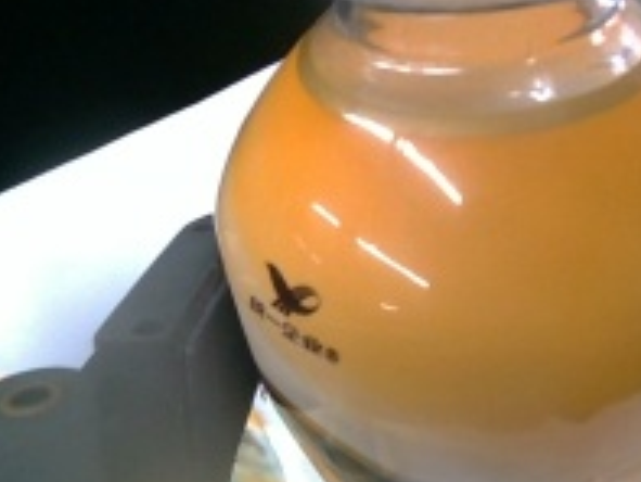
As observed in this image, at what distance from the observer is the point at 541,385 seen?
60mm

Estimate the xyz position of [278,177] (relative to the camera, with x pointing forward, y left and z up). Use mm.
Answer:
(68, 4, 6)

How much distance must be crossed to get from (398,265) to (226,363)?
0.032m

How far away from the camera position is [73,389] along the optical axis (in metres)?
0.070

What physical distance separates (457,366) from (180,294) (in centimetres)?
3.4

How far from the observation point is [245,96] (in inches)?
24.02

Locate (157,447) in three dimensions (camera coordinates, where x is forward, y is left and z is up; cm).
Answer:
(7.6, 1.6, -2.1)

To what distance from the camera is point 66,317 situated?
0.436m

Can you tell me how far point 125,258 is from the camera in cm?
46.8

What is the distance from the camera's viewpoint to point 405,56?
6.0cm

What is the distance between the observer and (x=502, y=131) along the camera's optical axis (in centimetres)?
5.8

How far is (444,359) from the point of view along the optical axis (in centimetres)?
6.0

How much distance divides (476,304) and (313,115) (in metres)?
0.023

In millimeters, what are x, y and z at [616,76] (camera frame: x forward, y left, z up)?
(59, -26, 14)

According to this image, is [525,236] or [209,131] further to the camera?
[209,131]

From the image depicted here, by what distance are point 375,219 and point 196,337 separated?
0.026 metres

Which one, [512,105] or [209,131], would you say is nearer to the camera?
[512,105]

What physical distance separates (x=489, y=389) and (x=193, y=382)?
0.032 meters

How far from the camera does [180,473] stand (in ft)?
0.252
